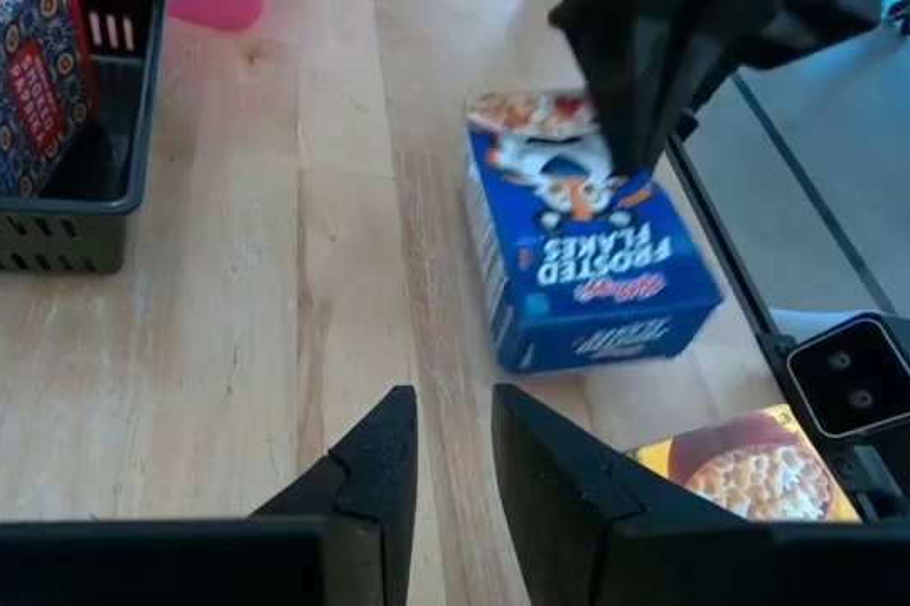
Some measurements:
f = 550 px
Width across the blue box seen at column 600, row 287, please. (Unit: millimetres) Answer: 78 millimetres
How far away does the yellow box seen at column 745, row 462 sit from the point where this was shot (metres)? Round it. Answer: 0.18 metres
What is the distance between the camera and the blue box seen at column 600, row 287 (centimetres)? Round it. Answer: 19 centimetres
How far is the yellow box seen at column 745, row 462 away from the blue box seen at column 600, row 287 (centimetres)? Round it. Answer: 7 centimetres
